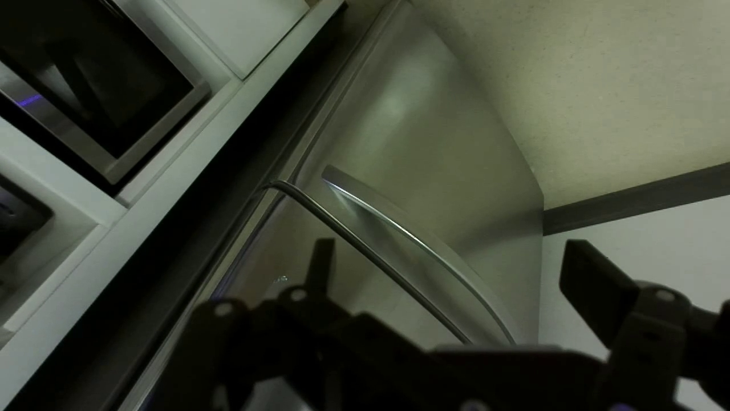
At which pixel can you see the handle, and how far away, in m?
[416,240], 0.606 m

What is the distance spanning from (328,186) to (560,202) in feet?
2.942

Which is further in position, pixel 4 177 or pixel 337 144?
pixel 337 144

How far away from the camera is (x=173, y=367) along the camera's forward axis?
8.8cm

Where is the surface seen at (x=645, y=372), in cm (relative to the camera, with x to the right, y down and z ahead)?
(5.2, 3.1, 7.9)

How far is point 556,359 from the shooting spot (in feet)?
0.306

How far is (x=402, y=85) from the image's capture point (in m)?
0.748

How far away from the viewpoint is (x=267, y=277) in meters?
0.461

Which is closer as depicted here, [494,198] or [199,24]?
[199,24]

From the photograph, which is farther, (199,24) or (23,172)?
(199,24)

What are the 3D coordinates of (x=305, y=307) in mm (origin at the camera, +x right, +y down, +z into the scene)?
(-16, 26, 110)

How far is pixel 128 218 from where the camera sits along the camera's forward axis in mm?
494

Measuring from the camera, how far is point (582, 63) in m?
0.910

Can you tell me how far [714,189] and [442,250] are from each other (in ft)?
2.655

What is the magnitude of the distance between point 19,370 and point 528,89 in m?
1.022

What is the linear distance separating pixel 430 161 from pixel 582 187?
2.025 feet

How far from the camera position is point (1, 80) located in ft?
1.582

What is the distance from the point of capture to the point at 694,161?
3.266ft
